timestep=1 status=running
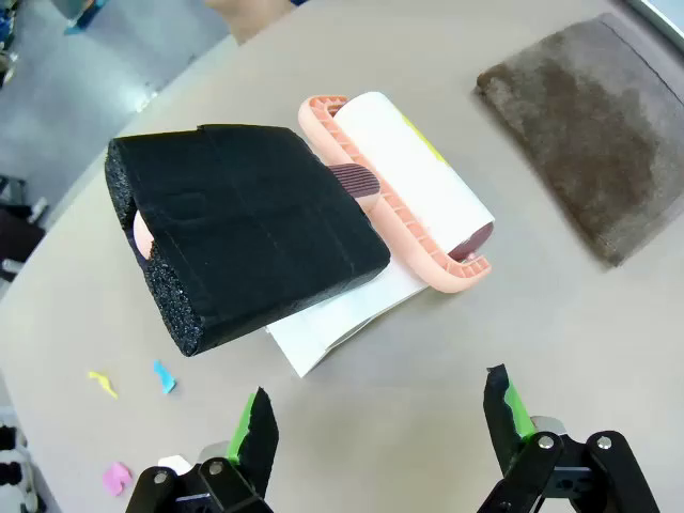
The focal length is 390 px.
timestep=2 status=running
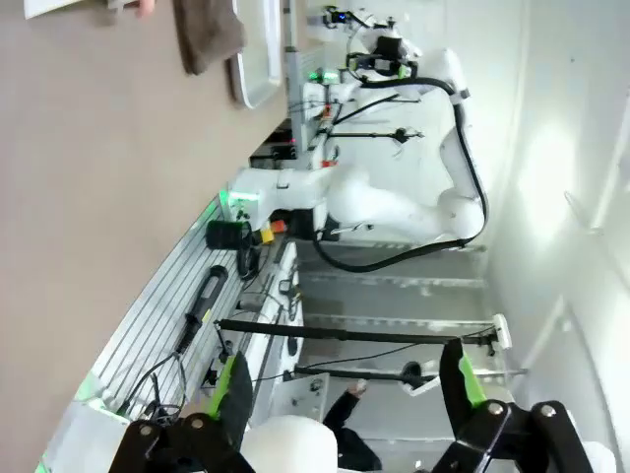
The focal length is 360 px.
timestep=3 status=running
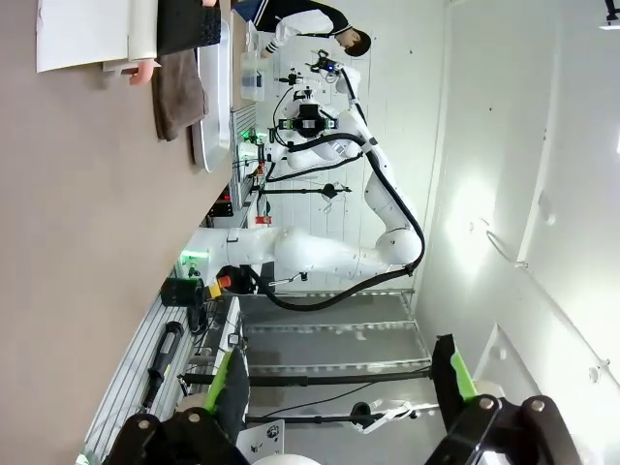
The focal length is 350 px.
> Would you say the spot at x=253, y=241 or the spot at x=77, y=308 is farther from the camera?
The spot at x=253, y=241
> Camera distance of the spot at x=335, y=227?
About 396.3 centimeters
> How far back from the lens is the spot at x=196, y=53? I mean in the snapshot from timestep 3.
About 58.9 centimeters
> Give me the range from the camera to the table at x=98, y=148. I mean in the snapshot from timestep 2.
About 31.6 centimeters
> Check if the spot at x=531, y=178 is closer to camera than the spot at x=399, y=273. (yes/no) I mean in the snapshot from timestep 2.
Yes
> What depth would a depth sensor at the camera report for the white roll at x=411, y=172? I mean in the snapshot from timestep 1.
About 19.4 centimeters
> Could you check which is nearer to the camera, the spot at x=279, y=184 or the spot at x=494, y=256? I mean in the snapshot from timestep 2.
The spot at x=279, y=184
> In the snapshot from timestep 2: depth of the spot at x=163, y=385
About 65.5 centimeters
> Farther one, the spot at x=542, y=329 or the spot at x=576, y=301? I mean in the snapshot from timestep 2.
The spot at x=542, y=329
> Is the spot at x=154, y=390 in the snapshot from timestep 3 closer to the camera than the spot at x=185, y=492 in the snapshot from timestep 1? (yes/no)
No
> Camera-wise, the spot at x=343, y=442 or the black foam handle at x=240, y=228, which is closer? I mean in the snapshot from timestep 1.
The black foam handle at x=240, y=228
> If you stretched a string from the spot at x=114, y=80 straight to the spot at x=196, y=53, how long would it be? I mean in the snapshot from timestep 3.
About 29.5 centimeters
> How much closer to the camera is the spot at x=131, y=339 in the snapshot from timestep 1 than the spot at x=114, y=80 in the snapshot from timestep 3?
7.1 centimeters
